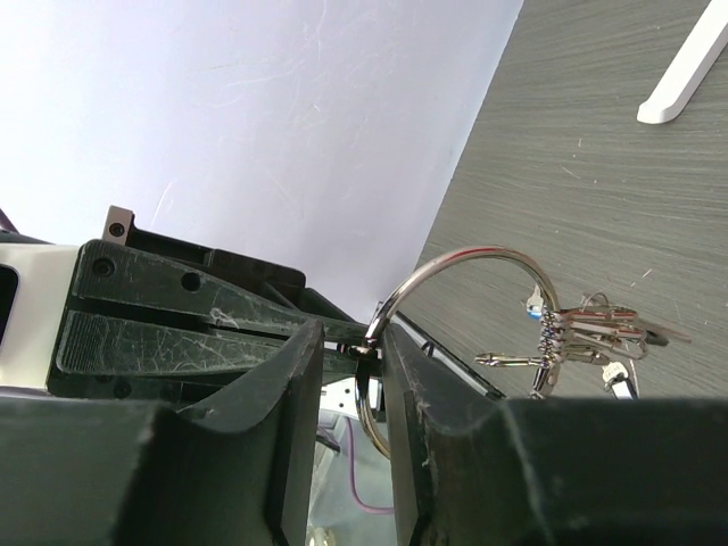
What's the distance from my viewpoint to point (x=87, y=380)? [cm]
Answer:
Roughly 16.9 centimetres from the viewpoint.
Find the distance between point (x=596, y=134) and the camera. [cm]
Answer:
Point (x=596, y=134) sits about 54.9 centimetres away.
i need the depth for point (x=372, y=308)
[cm]
Answer:
I'd estimate 88.3 centimetres.
Is point (x=127, y=49) more distant from the camera than 27 centimetres?
Answer:
yes
Point (x=344, y=323) vs point (x=267, y=208): is the first one farther from the camera?
Answer:
no
What depth would a depth sensor at the camera report for point (x=474, y=47)? [cm]
Answer:
79.5 centimetres, roughly.
What's the distance between point (x=267, y=208) and point (x=344, y=323)? [cm]
Answer:
It's about 62.3 centimetres.
How far from point (x=372, y=308) is point (x=474, y=47)? [cm]
Answer:
Around 51.5 centimetres.
